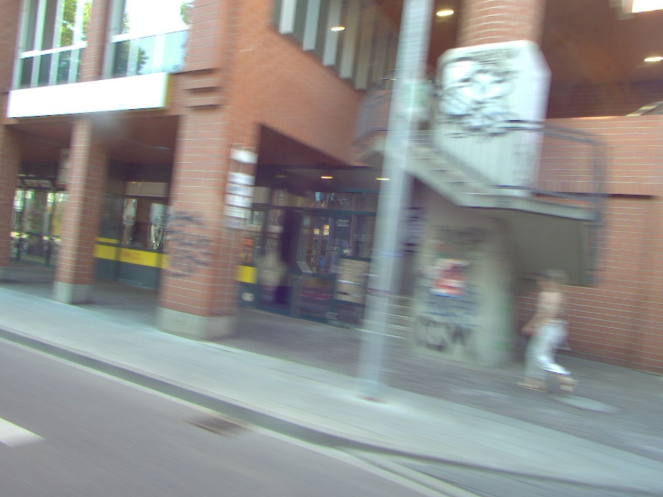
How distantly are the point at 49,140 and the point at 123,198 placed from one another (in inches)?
117

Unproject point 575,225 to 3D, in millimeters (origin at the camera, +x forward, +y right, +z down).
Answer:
(7822, 3642, -320)

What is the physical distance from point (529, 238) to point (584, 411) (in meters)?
2.85

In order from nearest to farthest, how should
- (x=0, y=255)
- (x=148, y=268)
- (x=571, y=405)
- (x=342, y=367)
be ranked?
(x=571, y=405), (x=342, y=367), (x=0, y=255), (x=148, y=268)

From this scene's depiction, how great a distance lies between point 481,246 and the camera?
28.6 feet

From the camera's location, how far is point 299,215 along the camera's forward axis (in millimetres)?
14276

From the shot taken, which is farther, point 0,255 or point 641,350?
point 0,255

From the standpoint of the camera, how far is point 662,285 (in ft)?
34.9

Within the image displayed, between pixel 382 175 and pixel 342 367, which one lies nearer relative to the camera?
pixel 342 367

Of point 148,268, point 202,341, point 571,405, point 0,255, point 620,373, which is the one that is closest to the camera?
point 571,405

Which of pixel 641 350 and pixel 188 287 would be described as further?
pixel 641 350

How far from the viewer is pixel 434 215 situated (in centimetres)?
919

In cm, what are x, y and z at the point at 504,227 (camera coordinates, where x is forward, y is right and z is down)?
(862, 285, -32)

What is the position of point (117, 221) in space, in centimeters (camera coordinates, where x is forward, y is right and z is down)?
(1618, -664, -79)

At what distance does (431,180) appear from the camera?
7.98 metres

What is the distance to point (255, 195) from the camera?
43.9ft

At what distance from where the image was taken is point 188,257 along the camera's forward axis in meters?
8.56

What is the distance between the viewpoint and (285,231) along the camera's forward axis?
670 inches

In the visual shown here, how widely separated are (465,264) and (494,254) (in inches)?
19.1

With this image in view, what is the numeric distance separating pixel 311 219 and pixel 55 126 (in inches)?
236

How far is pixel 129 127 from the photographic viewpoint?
10753mm

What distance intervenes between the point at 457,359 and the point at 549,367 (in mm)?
1805

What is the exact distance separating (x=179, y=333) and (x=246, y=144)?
3191 mm
